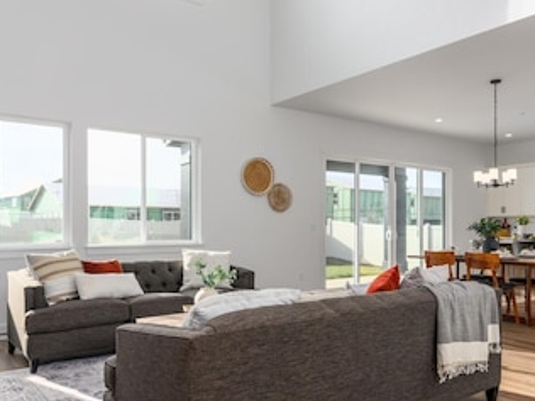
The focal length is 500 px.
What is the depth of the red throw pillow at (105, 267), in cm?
473.4
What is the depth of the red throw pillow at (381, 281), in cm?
280.9
